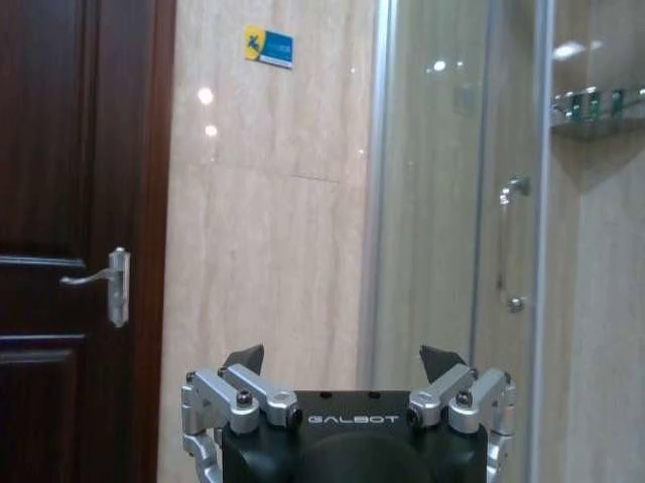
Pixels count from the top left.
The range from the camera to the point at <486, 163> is 55.1 cm.
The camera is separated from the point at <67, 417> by 78.8 cm.
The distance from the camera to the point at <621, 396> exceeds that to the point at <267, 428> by 90.6 cm.
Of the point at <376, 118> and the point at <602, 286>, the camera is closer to the point at <376, 118>.
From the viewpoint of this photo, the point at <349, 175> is 89.8 cm away.
